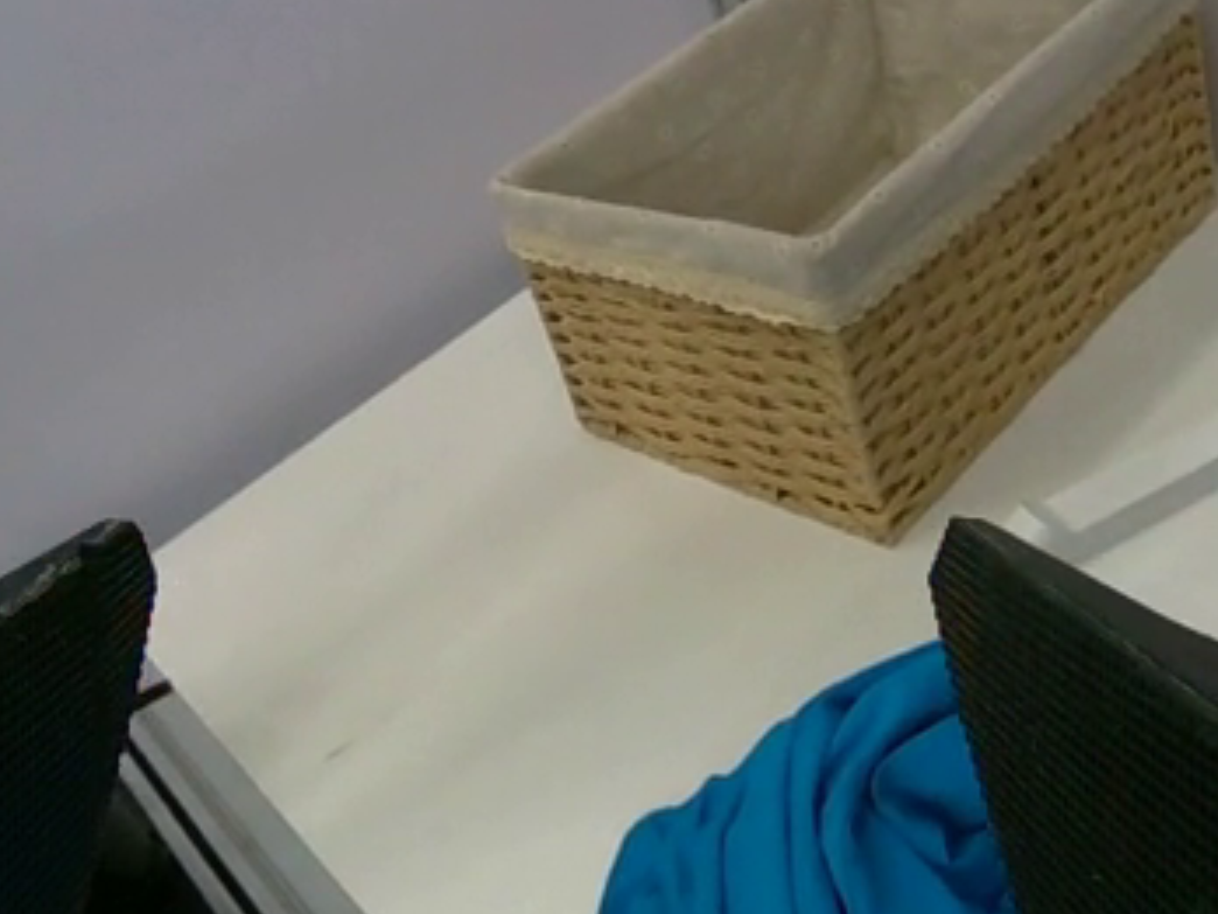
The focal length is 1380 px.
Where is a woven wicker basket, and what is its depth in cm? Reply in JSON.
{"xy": [824, 246], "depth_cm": 61.5}
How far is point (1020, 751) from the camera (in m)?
0.124
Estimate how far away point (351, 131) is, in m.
0.981
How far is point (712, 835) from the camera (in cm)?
51.5
